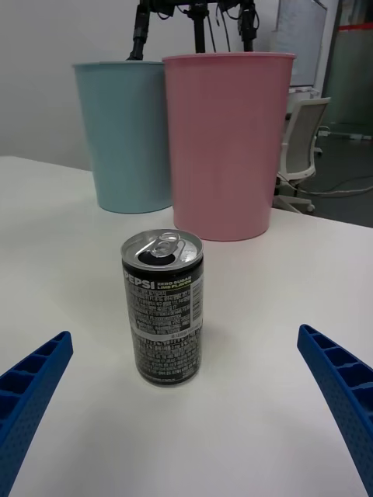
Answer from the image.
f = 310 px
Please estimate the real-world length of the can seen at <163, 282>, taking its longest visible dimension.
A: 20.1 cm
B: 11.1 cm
B
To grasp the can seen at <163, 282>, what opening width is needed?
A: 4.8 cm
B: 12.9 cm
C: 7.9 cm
A
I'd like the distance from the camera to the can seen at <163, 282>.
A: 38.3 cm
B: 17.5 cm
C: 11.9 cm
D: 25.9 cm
B
